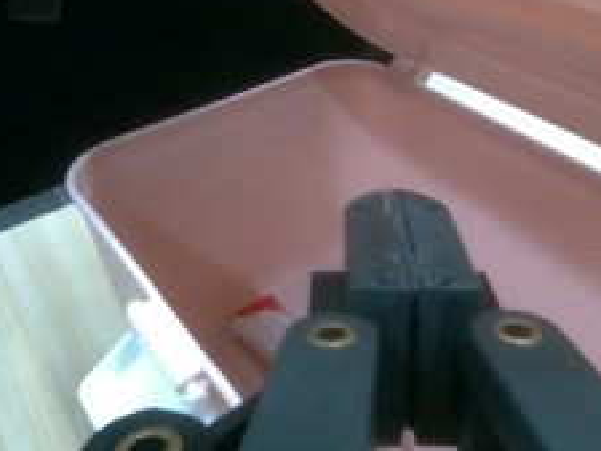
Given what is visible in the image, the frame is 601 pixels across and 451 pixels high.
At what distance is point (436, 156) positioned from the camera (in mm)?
282

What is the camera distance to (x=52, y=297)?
352 millimetres

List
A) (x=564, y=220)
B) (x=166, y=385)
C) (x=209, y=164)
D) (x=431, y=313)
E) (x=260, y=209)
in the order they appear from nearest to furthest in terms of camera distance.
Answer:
(x=431, y=313)
(x=166, y=385)
(x=564, y=220)
(x=209, y=164)
(x=260, y=209)

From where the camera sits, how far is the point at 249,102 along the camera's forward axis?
0.897 ft

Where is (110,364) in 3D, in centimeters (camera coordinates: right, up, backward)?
(-5.6, -4.1, -17.8)

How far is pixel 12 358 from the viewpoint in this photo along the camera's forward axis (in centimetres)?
32.1

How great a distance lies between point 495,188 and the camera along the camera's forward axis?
25.8 cm

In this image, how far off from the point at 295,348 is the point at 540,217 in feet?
0.671

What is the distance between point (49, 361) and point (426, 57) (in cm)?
24.8

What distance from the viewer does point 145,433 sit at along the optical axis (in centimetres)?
6.0

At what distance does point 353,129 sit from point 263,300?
10.9 cm

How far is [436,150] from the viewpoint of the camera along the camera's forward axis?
27.9 cm

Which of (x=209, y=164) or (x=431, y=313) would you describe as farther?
(x=209, y=164)

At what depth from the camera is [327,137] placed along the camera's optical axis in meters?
0.312

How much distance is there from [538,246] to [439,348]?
197mm

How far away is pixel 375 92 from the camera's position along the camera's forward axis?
29.2cm

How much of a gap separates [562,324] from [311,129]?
15.4 centimetres

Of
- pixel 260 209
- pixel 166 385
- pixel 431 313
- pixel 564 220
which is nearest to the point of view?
pixel 431 313

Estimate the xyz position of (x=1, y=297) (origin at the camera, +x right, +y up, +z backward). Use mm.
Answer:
(-175, -42, -355)

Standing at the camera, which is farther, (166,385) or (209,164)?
(209,164)

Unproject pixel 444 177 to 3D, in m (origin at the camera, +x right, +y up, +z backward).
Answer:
(0.072, 0.024, -0.283)

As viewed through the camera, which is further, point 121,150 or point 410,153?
point 410,153

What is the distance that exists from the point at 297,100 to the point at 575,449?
0.829 ft
